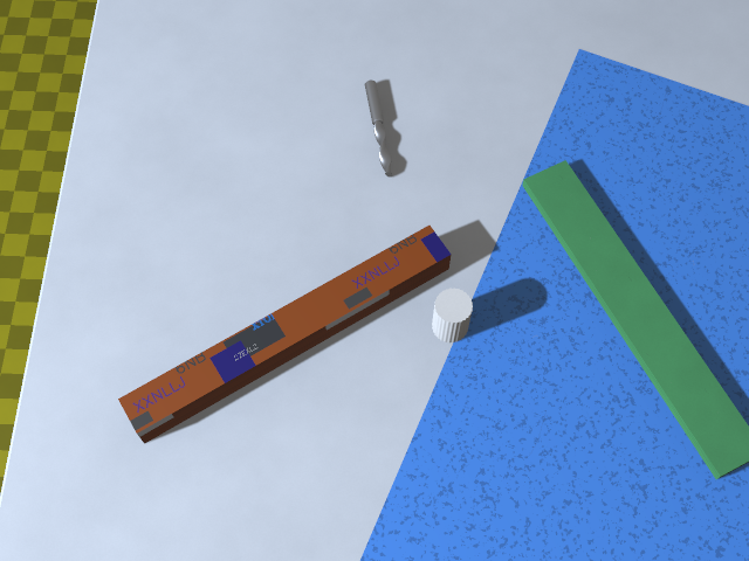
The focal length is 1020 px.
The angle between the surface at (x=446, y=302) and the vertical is 90°.
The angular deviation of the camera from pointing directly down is 25°.
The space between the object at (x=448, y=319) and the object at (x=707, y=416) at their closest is 7.5 cm.
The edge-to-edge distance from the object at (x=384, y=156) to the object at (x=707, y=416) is 8.1 cm.
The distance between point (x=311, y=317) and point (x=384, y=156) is 12.3 cm.
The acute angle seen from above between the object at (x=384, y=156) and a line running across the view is 80°.
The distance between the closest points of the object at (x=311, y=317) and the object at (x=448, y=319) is 2.0 cm.
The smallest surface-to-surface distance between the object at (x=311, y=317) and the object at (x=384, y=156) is 4.9 cm.
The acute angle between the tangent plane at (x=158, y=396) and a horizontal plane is 0°.
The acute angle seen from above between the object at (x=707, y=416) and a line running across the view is 63°.
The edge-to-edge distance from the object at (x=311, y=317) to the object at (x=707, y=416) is 6.8 cm.
